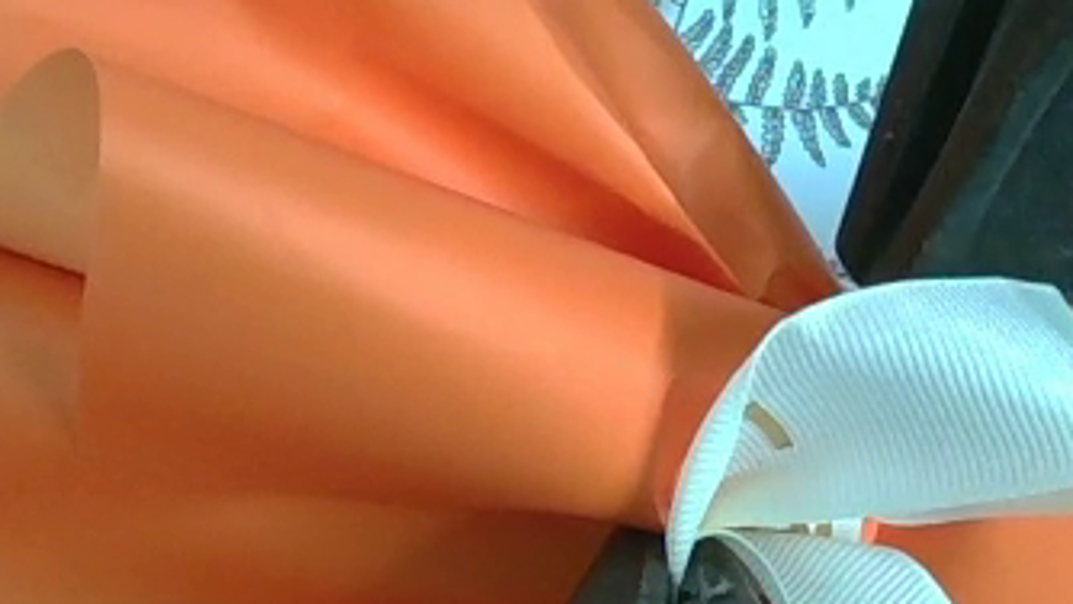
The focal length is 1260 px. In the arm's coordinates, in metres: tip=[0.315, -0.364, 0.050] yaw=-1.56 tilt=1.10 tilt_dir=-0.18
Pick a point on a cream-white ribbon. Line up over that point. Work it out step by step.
Cream-white ribbon: pixel (933, 412)
Where the gripper would land: (672, 556)
Gap right in the picture: about 0.012 m
Gap up in the picture: about 0.011 m
Picture right, in the arm's axes = (cos(yaw), sin(yaw)) = (cos(-1.56), sin(-1.56)) = (0.011, -1.000)
Picture up, in the arm's axes = (-sin(yaw), cos(yaw)) = (1.000, 0.011)
Move = gap right * picture right + gap up * picture up = 0.012 * (0.011, -1.000) + 0.011 * (1.000, 0.011) = (0.011, -0.012) m
New position = tip + move = (0.315, -0.364) + (0.011, -0.012) = (0.326, -0.376) m
Distance to move = sqrt(0.011^2 + (-0.012)^2) = 0.016 m
Already lined up (within 0.02 m)? 0.016 < 0.02, so yes
